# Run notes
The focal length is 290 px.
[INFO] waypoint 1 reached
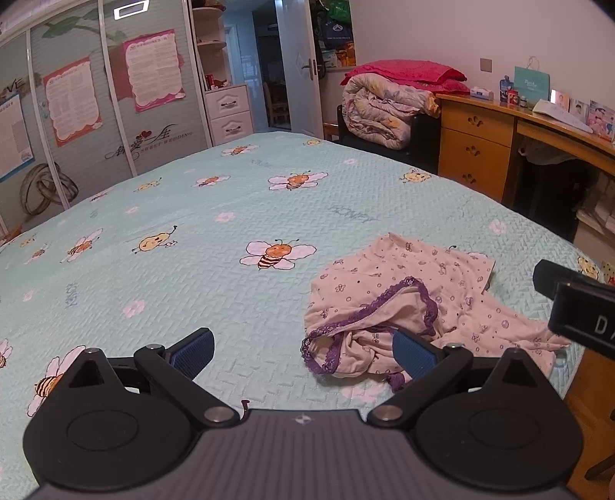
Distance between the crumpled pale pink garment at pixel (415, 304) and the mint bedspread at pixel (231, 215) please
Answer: Approximately 20.9 in.
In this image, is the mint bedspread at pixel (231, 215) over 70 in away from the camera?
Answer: No.
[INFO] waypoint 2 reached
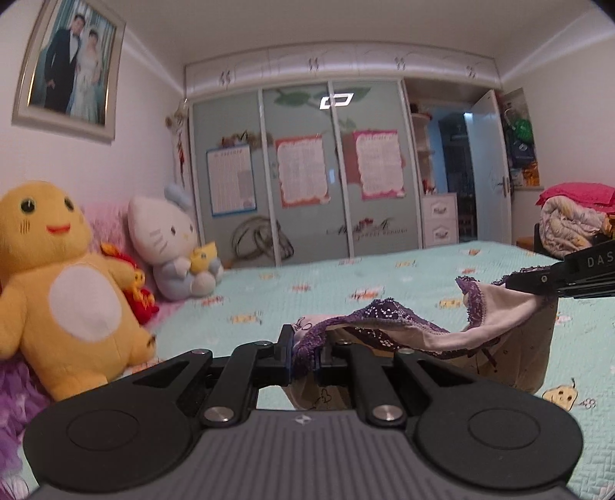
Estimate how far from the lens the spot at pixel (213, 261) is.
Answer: Approximately 55.4 in.
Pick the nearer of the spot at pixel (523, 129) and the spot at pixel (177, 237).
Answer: The spot at pixel (177, 237).
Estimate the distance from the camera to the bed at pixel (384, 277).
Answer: Approximately 50.4 in.
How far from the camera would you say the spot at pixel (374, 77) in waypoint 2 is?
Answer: Approximately 88.2 in.
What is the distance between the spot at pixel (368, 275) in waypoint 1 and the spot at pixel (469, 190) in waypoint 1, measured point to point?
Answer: Approximately 20.9 in.
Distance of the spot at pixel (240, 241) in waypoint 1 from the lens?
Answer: Approximately 24.3 in.
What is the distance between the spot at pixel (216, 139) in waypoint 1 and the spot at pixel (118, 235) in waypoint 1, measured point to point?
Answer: Approximately 68.9 in.
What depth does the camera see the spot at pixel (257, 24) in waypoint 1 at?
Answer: Approximately 132.5 in.
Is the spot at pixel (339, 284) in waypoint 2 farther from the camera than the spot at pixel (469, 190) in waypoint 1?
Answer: Yes.
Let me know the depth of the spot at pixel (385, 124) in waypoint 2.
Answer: Approximately 93.0 in.
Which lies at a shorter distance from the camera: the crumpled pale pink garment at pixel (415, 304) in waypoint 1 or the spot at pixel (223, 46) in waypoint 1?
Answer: The crumpled pale pink garment at pixel (415, 304) in waypoint 1.
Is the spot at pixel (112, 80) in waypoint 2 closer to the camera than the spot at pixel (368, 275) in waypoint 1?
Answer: No.
